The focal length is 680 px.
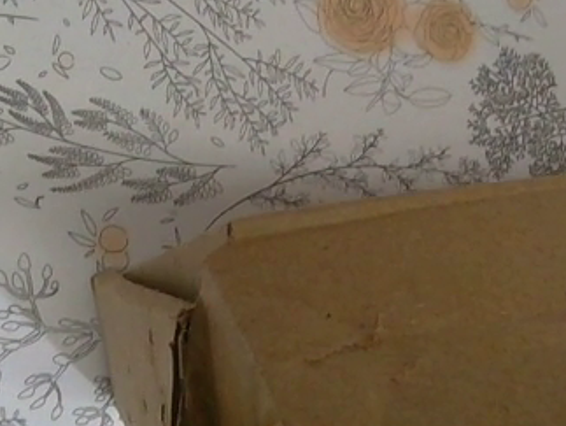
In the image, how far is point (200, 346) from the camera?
0.11m

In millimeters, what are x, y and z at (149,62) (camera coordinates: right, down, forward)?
(-51, -57, 257)

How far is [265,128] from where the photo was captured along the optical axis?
272 millimetres

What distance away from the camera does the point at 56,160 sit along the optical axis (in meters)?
0.25

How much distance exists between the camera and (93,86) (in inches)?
9.85

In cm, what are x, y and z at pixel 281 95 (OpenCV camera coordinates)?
(-0.1, -4.7, 27.5)

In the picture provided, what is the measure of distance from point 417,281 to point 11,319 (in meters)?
0.18

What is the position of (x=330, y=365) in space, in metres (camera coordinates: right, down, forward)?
(0.006, 0.019, 0.085)

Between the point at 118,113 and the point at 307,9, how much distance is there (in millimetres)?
88

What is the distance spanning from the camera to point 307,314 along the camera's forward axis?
93 mm

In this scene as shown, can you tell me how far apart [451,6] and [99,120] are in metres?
0.16

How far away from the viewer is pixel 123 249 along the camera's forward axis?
9.97 inches

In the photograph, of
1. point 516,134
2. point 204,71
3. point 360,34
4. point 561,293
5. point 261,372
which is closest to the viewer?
point 261,372

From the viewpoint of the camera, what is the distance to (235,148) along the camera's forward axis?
10.56 inches

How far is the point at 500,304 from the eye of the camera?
10.0cm

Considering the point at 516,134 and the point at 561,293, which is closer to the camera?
the point at 561,293

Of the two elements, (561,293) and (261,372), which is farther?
(561,293)

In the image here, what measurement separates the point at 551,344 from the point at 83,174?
7.59 inches

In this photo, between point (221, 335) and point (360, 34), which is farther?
point (360, 34)

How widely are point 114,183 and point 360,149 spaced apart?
101 mm

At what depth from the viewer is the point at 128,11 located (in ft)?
0.84

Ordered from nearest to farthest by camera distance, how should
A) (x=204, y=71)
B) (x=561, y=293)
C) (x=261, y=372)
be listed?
(x=261, y=372)
(x=561, y=293)
(x=204, y=71)

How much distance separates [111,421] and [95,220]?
0.08 m
